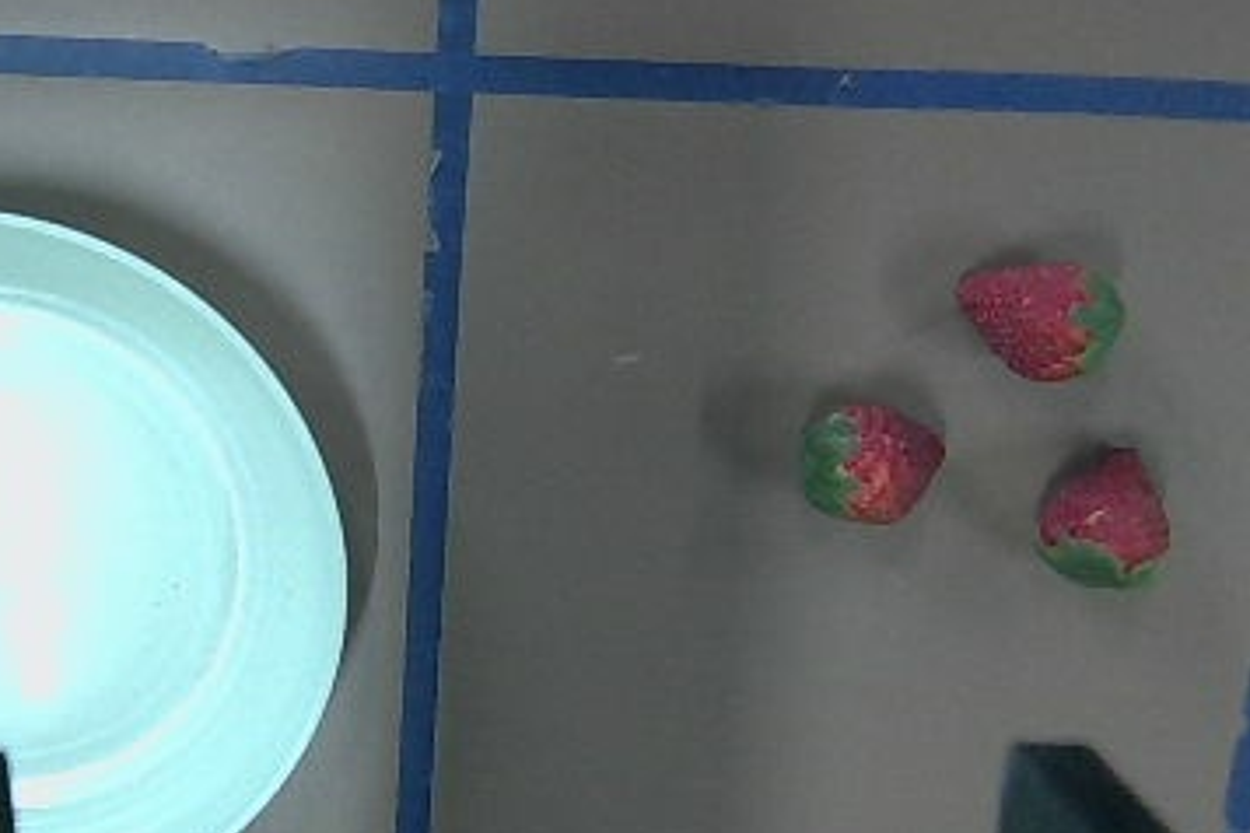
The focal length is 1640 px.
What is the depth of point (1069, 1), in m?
0.412
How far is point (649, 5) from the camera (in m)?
0.413
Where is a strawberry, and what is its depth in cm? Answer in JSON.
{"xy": [1052, 316], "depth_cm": 40.6}
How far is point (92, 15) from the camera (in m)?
0.414
